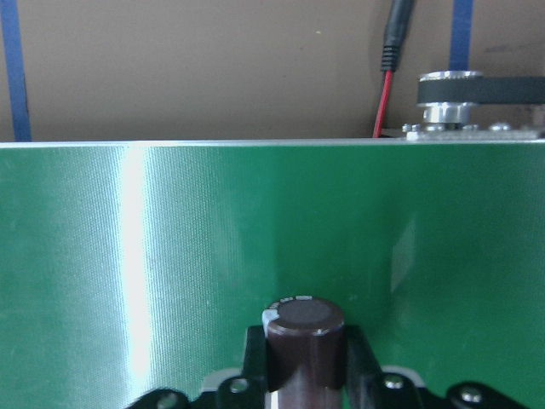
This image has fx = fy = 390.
the spot at pixel (134, 272) range from camera: 0.169m
the spot at pixel (374, 36) depth: 0.205m
the spot at pixel (324, 301) distance from lens: 0.158m
the spot at pixel (476, 16) distance from lens: 0.200m
measured depth of the spot at pixel (351, 279): 0.164m
nearer the camera, the spot at pixel (226, 393) or the spot at pixel (63, 350): the spot at pixel (226, 393)
